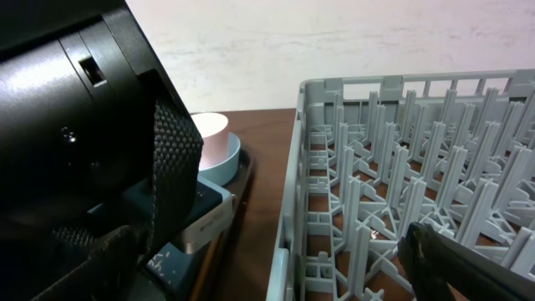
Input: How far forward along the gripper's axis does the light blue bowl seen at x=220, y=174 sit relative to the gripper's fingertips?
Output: about 9.8in
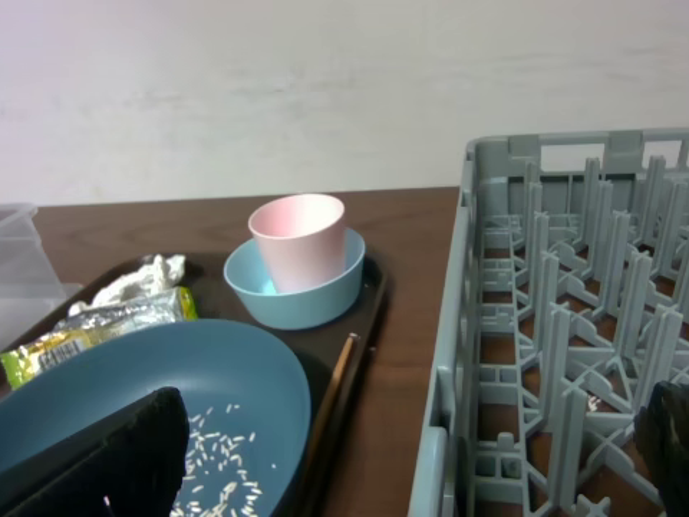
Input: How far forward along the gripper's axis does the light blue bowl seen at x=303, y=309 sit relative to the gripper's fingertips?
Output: about 9.4in
